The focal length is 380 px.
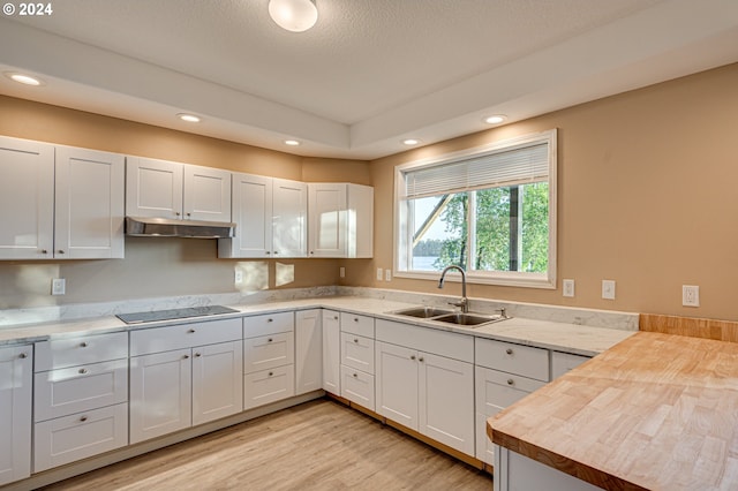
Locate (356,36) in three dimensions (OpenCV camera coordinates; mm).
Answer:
(-70, -1206, 2170)

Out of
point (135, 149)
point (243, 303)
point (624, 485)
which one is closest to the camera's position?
point (624, 485)

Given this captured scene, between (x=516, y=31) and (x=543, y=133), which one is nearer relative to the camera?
(x=516, y=31)

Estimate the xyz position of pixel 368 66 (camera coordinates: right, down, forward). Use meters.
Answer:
(0.00, -1.20, 2.52)

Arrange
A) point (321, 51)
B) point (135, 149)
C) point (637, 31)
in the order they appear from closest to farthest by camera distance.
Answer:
point (637, 31)
point (321, 51)
point (135, 149)

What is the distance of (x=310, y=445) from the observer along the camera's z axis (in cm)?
268

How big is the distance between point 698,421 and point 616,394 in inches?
8.6

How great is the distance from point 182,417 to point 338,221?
2122 mm

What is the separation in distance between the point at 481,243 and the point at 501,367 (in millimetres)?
1231

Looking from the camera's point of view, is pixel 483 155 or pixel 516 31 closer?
pixel 516 31

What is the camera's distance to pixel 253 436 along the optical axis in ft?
9.23

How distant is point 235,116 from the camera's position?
9.56 ft

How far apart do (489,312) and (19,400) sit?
9.94ft

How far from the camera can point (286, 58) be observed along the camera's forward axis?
2422 millimetres

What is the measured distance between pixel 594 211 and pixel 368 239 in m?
2.12

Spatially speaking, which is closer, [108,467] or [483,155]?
[108,467]

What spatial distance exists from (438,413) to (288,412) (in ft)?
4.58

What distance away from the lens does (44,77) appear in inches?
85.4

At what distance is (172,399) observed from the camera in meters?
2.62

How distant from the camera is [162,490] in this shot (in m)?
2.17

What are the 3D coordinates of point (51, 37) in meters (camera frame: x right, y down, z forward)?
(-1.82, -1.19, 2.16)

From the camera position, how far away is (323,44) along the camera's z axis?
225cm

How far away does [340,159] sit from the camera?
159 inches
